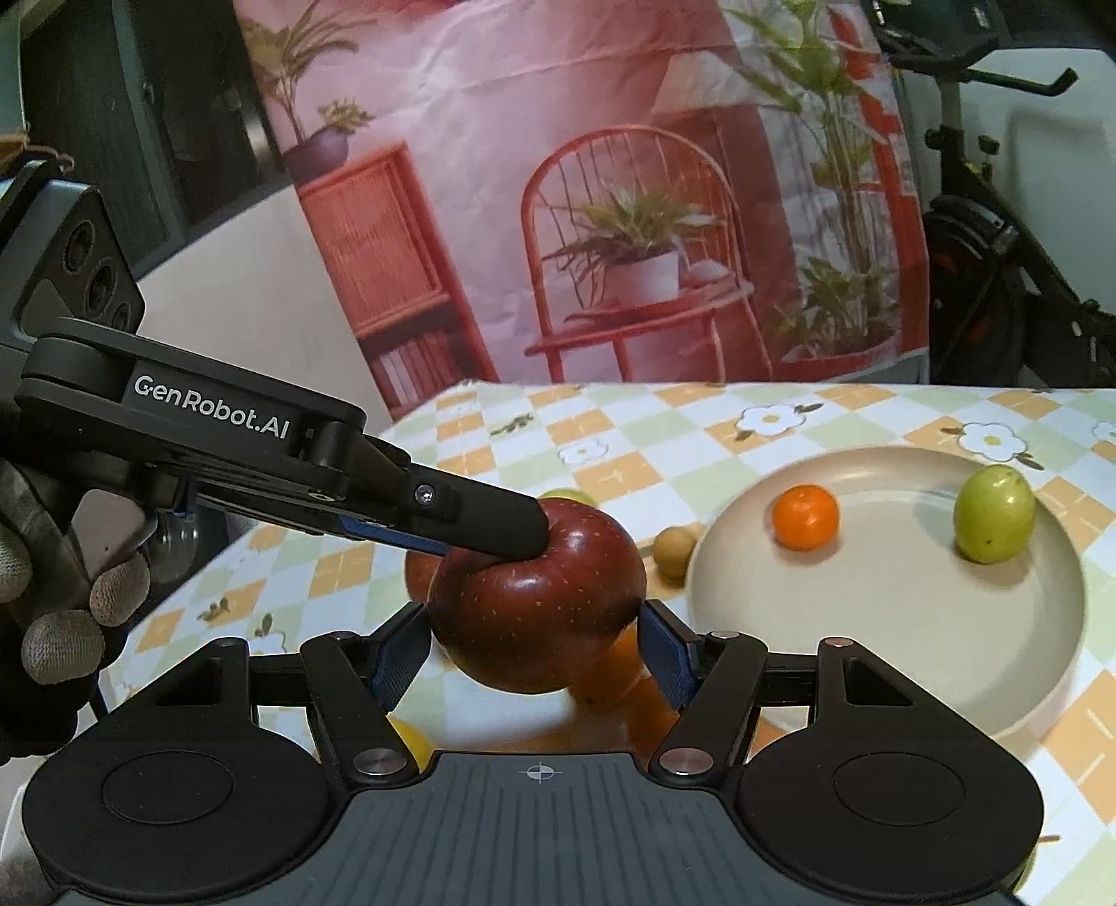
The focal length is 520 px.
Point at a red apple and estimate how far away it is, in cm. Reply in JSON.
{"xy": [529, 627], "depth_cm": 12.5}
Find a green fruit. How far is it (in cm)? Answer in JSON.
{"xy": [982, 517], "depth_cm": 17.0}
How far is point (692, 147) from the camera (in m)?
0.766
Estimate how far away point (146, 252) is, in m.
1.072
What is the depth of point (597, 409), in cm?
50.1
